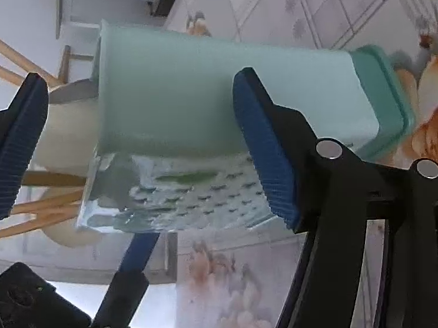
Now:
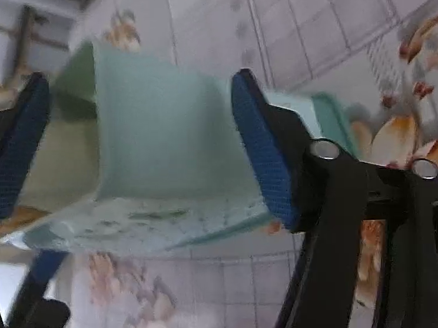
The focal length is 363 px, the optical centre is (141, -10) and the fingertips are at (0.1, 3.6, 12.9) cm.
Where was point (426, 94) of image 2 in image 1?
out of view
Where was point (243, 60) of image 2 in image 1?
[295, 33]
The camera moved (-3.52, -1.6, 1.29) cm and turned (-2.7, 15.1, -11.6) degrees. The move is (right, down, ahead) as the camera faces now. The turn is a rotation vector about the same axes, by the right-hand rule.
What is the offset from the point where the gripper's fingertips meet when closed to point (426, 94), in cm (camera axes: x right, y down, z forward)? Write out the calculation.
Match in image 1: out of view, so can't triangulate
Depth by eye: about 12.0 cm
Right of the camera: about 12.8 cm
Down from the camera: about 4.7 cm
From the fingertips = (right, down, depth) - fingertips = (12.8, 4.7, 12.0) - (0.1, 3.6, 12.9) = (12.7, 1.1, -0.9) cm
Between the fingers? no
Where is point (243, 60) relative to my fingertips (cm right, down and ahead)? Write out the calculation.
Match in image 1: (295, 33)
Lens distortion: too large to triangulate
Depth by eye: about 24.0 cm
Right of the camera: about 7.0 cm
Down from the camera: about 4.8 cm
From the fingertips = (right, down, depth) - fingertips = (7.0, 4.8, 24.0) - (0.1, 3.6, 12.9) = (6.9, 1.2, 11.1) cm
Between the fingers? no
